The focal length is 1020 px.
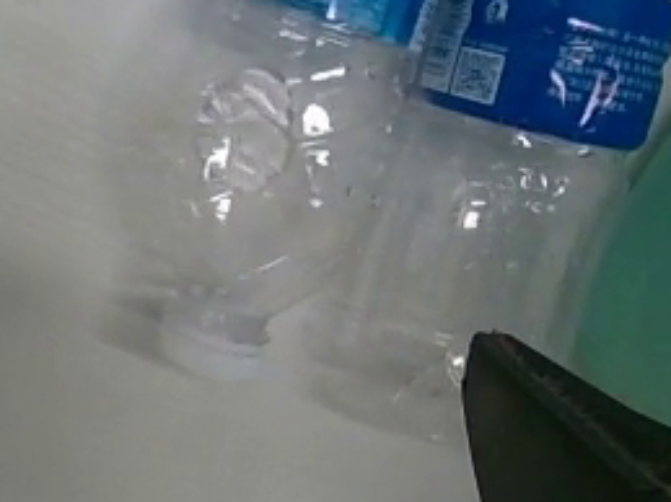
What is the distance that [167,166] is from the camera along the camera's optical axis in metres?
0.310

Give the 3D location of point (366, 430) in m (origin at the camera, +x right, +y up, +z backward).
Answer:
(0.010, -0.062, -0.355)

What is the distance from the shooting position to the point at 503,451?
0.134 metres

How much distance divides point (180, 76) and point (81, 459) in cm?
13.0

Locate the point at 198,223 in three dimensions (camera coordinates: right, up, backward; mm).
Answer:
(-44, 9, -318)

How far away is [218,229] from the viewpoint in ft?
1.050

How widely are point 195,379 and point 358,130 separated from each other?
0.097 metres

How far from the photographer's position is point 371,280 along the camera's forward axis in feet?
1.113

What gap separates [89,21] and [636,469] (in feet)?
0.779

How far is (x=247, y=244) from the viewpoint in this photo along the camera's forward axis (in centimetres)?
32.4

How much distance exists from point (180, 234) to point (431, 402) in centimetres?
10.7

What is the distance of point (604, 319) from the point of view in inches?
13.58

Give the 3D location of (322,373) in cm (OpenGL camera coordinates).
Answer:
(-0.5, -4.1, -34.4)

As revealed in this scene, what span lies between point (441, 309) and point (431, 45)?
9.6 centimetres

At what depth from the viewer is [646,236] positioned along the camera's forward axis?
0.339 m

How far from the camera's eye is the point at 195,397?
13.19 inches

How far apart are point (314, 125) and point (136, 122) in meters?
0.056

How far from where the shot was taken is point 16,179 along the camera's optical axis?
299 mm
